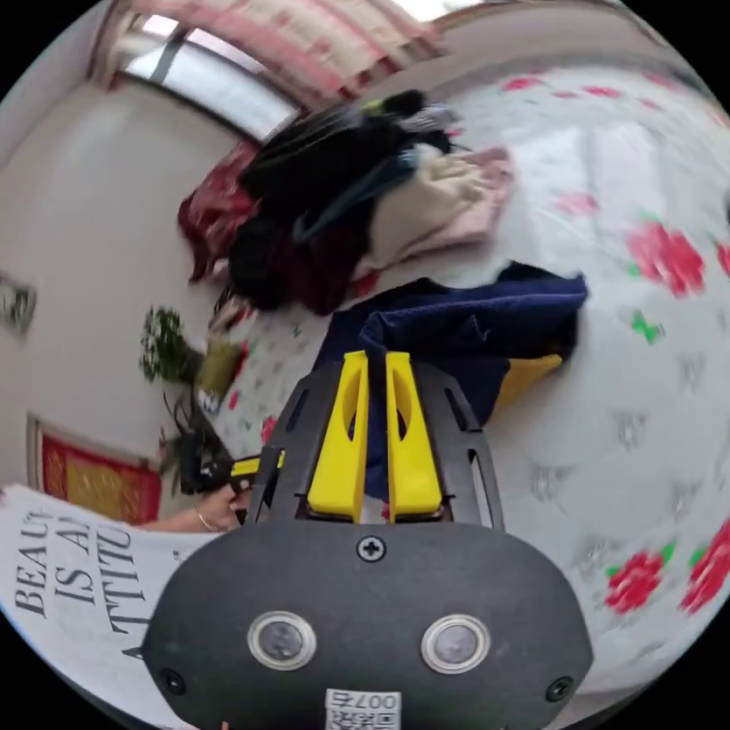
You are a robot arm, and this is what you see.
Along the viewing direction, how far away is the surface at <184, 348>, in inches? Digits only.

51.2

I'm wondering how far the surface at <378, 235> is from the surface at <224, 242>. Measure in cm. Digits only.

139.5

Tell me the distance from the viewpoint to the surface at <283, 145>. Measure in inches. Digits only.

16.7

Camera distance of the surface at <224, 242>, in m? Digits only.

1.379

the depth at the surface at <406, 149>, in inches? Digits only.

14.1

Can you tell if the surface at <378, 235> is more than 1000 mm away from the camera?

no

